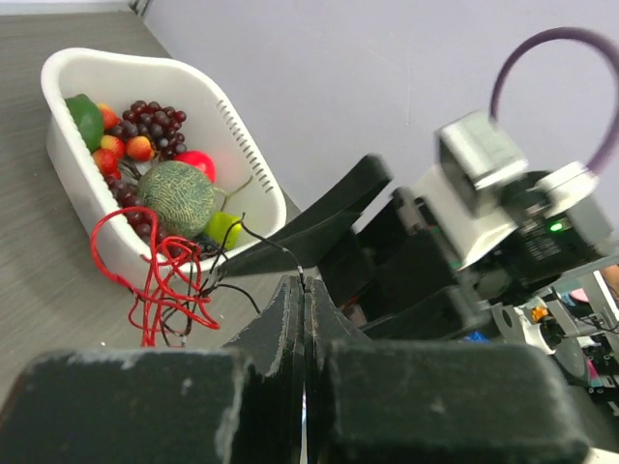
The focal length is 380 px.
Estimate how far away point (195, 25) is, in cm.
83.4
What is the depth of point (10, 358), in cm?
42.5
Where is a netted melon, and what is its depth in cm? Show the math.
Position in the image: (177, 190)
Opposite edges: (154, 166), (205, 224)
Size in the image = √((205 - 154)² + (224 - 166)²) = 77 px
Actual size ≈ 10.9 cm
Distance = focal length × actual size / size in the image = 380 × 10.9 / 77 = 53.8 cm
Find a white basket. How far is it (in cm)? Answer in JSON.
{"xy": [114, 79], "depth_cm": 56.6}
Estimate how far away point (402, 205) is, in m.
0.235
